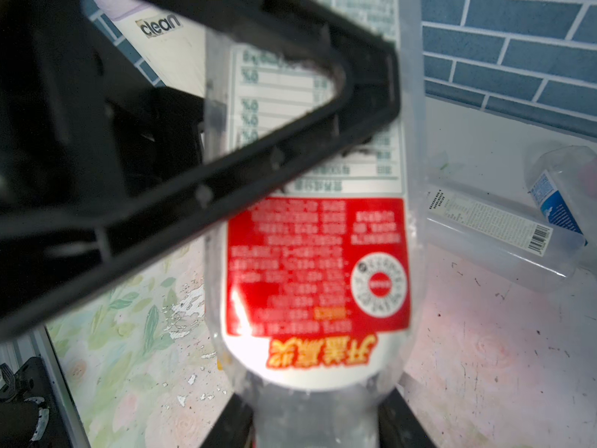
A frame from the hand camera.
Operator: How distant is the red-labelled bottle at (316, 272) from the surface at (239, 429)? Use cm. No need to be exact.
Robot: I'd say 4 centimeters.
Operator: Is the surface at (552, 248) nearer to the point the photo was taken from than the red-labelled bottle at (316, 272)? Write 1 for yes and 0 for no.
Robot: 0
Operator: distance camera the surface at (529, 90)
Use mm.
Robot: About 359 millimeters from the camera.
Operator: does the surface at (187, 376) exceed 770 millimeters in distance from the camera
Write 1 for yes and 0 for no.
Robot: 0
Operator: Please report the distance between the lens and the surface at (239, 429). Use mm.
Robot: Maybe 65 millimeters.
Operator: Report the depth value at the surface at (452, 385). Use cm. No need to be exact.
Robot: 25 centimeters, roughly.
